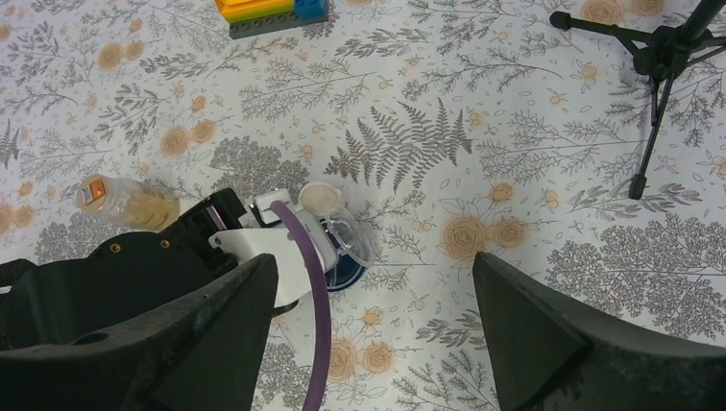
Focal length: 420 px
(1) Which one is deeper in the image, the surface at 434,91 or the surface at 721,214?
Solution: The surface at 434,91.
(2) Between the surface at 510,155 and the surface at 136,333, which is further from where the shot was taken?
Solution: The surface at 510,155.
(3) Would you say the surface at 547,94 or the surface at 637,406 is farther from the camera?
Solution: The surface at 547,94.
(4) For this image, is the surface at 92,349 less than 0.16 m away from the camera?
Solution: Yes.
